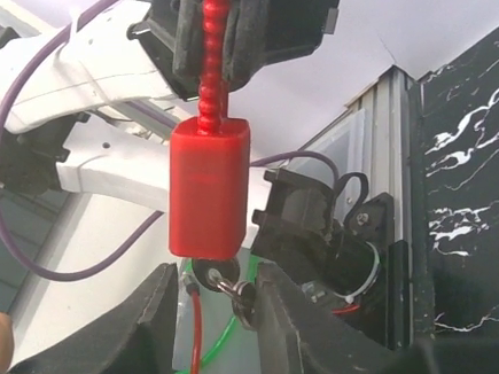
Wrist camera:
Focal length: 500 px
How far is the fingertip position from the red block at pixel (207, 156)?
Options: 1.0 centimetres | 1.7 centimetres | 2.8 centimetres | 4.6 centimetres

4.6 centimetres

